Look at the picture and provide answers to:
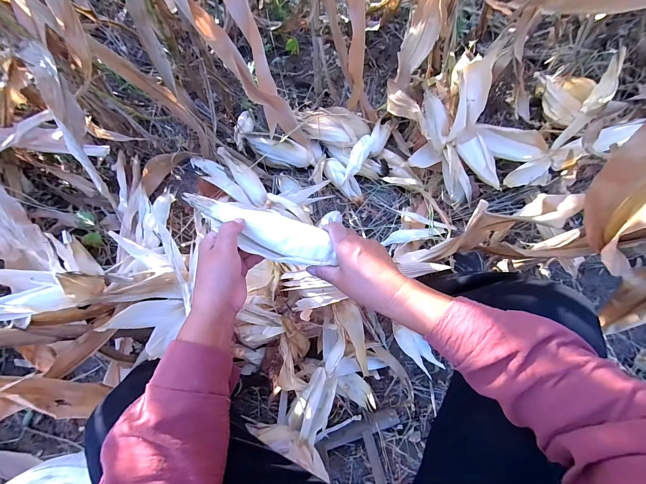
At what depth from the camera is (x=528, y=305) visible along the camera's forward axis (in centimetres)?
32.4

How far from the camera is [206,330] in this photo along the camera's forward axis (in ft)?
0.96

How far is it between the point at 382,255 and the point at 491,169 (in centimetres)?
57.1

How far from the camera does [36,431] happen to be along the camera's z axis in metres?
0.68

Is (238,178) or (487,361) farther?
(238,178)

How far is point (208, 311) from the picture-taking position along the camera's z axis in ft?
0.97

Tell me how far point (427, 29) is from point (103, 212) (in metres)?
0.93

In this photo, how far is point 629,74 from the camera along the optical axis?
2.899 feet

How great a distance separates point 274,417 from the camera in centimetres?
68.4

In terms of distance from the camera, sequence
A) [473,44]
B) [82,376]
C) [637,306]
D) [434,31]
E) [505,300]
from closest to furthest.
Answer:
[505,300] < [637,306] < [434,31] < [82,376] < [473,44]

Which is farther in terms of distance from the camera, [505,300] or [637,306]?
[637,306]

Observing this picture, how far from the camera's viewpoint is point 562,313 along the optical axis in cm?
30.2

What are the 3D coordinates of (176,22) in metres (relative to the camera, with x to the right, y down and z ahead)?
(-0.345, -0.520, 0.661)

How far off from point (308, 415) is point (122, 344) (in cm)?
49.0

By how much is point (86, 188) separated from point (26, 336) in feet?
1.63

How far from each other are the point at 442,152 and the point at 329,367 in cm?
61.5

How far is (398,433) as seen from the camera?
0.66 meters

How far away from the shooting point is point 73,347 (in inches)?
18.34

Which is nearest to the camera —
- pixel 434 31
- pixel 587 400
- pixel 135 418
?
pixel 587 400

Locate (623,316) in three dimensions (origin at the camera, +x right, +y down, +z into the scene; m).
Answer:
(0.448, 0.111, 0.418)

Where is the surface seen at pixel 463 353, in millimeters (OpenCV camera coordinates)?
(140, 111, 280)

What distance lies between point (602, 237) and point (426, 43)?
1.726 ft
